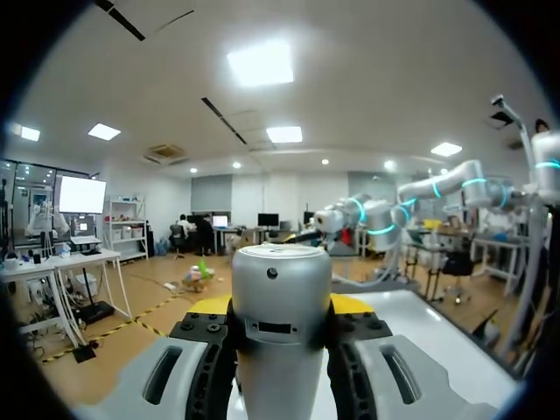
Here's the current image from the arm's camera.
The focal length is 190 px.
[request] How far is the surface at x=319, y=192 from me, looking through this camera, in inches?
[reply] Approximately 194.0 inches.
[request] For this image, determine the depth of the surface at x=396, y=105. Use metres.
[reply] Approximately 1.926 metres.
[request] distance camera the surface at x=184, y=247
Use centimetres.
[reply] Approximately 461.1 centimetres.
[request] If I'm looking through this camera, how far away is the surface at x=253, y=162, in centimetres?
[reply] Approximately 452.1 centimetres.
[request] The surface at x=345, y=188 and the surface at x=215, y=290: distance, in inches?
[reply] Approximately 160.2 inches.
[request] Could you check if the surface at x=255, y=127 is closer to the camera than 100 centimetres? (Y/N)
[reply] N.
